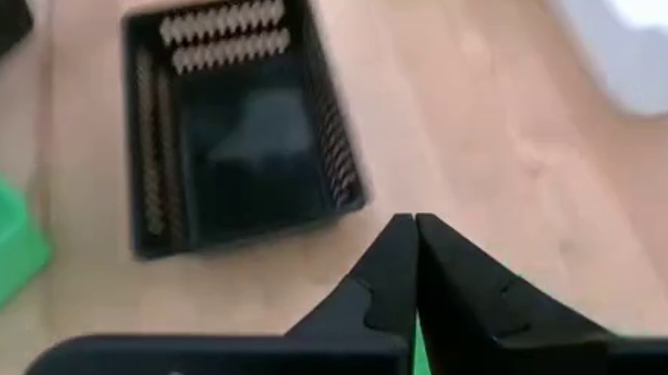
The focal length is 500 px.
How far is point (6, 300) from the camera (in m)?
0.256
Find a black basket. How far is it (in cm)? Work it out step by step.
Position in the image: (245, 170)
Edge pixels: (207, 1), (252, 234)
Size in pixels = √((252 - 207)² + (234 - 1)²) = 237 px
True size ≈ 14.0 cm
Distance from the camera = focal length × true size / size in pixels = 500 × 14.0 / 237 = 29.5 cm
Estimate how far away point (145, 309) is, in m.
0.256
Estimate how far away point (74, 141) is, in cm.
30.2
